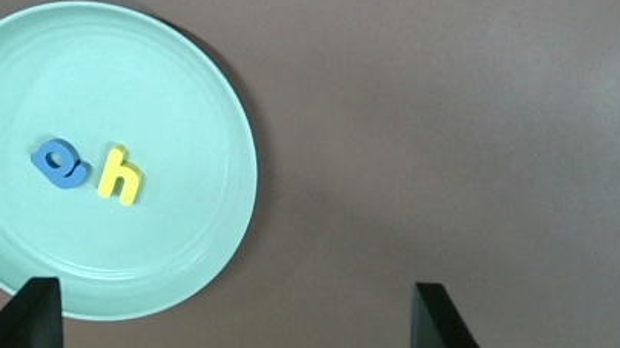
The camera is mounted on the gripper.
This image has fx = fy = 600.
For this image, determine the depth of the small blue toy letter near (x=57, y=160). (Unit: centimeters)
Roughly 37.4 centimeters from the viewpoint.
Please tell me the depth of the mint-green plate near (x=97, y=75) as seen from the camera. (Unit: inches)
Looks like 14.3 inches.
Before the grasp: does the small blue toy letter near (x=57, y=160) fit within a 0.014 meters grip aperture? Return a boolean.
False
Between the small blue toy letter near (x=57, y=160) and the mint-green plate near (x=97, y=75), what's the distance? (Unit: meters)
0.061 meters
